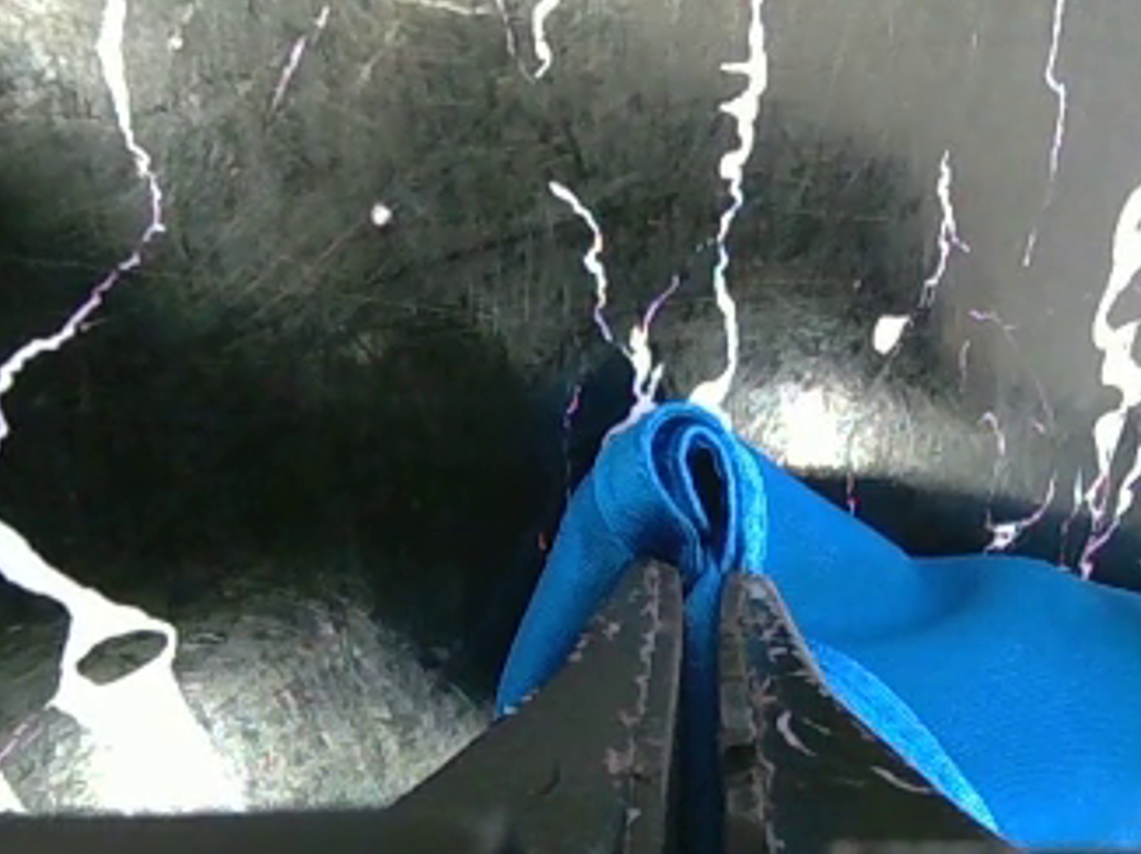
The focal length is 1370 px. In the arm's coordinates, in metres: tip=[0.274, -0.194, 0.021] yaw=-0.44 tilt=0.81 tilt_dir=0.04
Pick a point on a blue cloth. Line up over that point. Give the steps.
Blue cloth: at (1097, 719)
Where the gripper would land: (636, 546)
Offset right in the picture ~ 0.051 m
Offset up in the picture ~ -0.036 m
Picture right, in the arm's axes = (cos(yaw), sin(yaw)) = (cos(-0.44), sin(-0.44)) = (0.905, -0.426)
Picture up, in the arm's axes = (-sin(yaw), cos(yaw)) = (0.426, 0.905)
Move = offset right * picture right + offset up * picture up = 0.051 * (0.905, -0.426) + (-0.036) * (0.426, 0.905) = (0.031, -0.054) m
Goal = tip + move = (0.274, -0.194) + (0.031, -0.054) = (0.305, -0.248) m
Length of the move = sqrt(0.031**2 + (-0.054)**2) = 0.062 m
Lined up already (within 0.02 m)? 0.062 >= 0.02, so no
